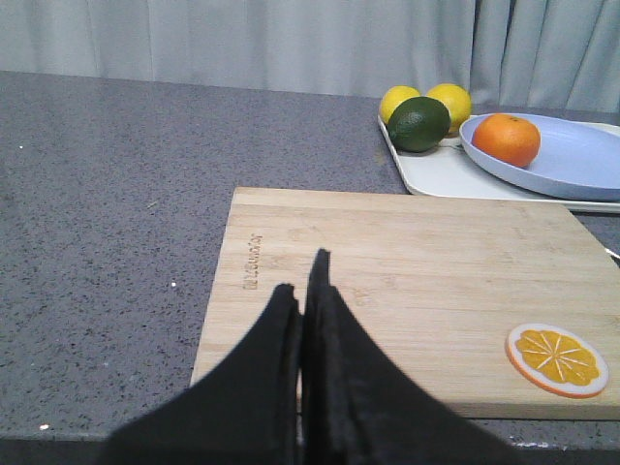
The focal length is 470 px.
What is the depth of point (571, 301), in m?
0.349
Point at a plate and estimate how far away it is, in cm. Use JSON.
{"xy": [575, 165], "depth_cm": 61.6}
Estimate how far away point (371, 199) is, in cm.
46.0
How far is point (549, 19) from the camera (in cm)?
76.2
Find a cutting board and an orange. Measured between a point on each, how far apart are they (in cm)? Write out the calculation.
Cutting board: at (438, 275), depth ≈ 36.4 cm
Orange: at (505, 136), depth ≈ 54.1 cm
Gap in the image plane ≈ 18.2 cm
Depth gap = 54.1 - 36.4 = 17.7 cm
Distance = sqrt(gap in the image plane^2 + depth gap^2) = sqrt(18.2^2 + 17.7^2) = 25.4 cm
